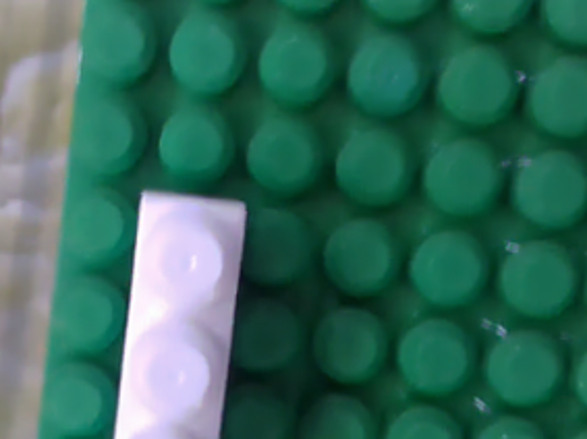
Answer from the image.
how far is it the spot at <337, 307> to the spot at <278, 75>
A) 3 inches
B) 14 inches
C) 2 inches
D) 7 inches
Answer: A) 3 inches
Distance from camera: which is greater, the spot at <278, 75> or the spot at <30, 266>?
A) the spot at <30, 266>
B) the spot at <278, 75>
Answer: A) the spot at <30, 266>
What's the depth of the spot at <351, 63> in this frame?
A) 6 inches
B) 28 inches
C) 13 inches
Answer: C) 13 inches
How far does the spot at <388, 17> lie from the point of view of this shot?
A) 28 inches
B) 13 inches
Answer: B) 13 inches
